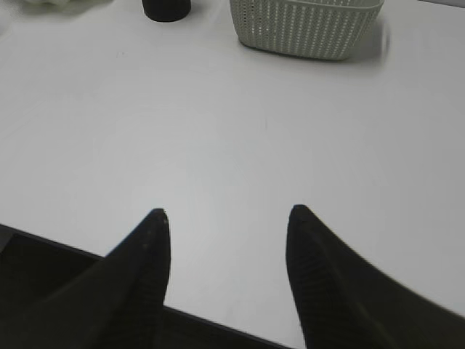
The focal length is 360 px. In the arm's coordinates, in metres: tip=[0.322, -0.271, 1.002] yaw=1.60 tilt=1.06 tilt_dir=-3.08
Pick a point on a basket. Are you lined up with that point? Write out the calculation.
Basket: pixel (305, 27)
Spot straight below the gripper: (243, 348)
Error right in the picture ~ 0.097 m
Error up in the picture ~ 0.362 m
Picture right, in the arm's axes = (cos(yaw), sin(yaw)) = (cos(1.60), sin(1.60)) = (-0.029, 1.000)
Picture up, in the arm's axes = (-sin(yaw), cos(yaw)) = (-1.000, -0.029)
Move = error right * picture right + error up * picture up = 0.097 * (-0.029, 1.000) + 0.362 * (-1.000, -0.029) = (-0.365, 0.087) m
New position = tip + move = (0.322, -0.271) + (-0.365, 0.087) = (-0.043, -0.184) m
Distance to move = sqrt((-0.365)**2 + 0.087**2) = 0.375 m
Lined up (within 0.02 m)? 0.375 >= 0.02, so no
